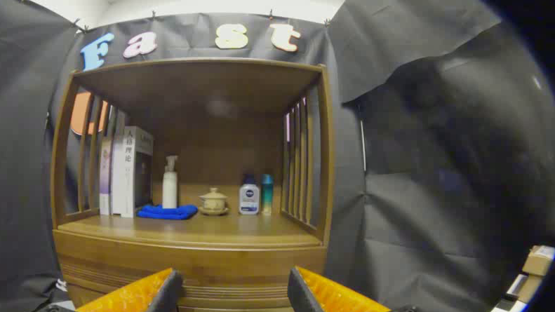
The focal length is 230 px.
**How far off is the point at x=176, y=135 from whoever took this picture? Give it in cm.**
approximately 70.1 centimeters

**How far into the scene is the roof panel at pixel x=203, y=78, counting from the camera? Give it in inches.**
approximately 18.8 inches

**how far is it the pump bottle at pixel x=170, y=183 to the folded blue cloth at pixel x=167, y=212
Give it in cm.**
approximately 13.1 centimeters

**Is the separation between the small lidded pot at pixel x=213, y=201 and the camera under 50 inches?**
yes

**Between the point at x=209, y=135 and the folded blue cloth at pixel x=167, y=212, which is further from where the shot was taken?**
the point at x=209, y=135

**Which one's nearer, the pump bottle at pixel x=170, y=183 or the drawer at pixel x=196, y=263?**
the drawer

